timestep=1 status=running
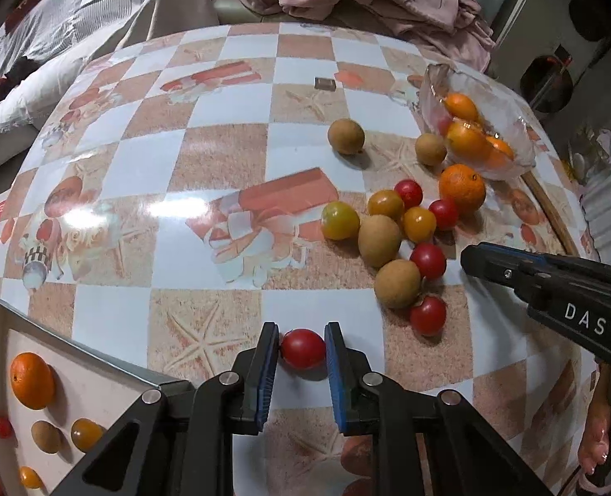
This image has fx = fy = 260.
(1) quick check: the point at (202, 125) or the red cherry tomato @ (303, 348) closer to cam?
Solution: the red cherry tomato @ (303, 348)
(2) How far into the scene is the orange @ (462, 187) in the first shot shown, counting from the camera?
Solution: 14.6 cm
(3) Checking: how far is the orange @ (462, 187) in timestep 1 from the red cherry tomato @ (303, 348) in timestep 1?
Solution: 14.2 cm
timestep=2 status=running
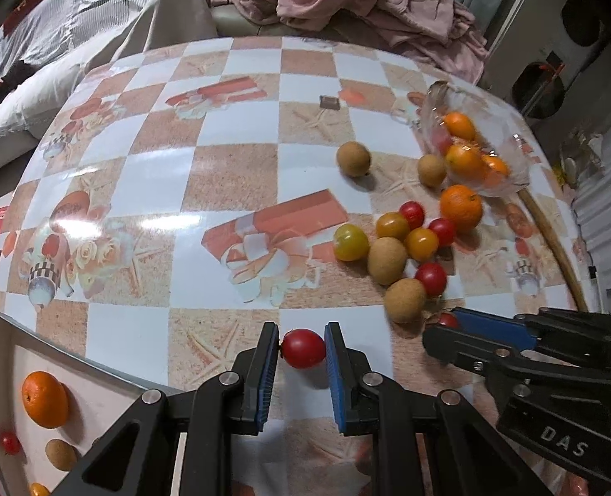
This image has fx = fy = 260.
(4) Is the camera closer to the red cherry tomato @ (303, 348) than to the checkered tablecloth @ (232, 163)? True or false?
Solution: true
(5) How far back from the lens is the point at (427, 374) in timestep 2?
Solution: 13.5 cm
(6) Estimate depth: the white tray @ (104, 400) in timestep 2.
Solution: 9.9 cm
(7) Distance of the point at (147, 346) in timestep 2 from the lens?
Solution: 12.2 cm
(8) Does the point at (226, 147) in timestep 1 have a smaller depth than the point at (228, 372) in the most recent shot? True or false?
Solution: false
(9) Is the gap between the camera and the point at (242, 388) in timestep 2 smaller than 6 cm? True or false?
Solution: false
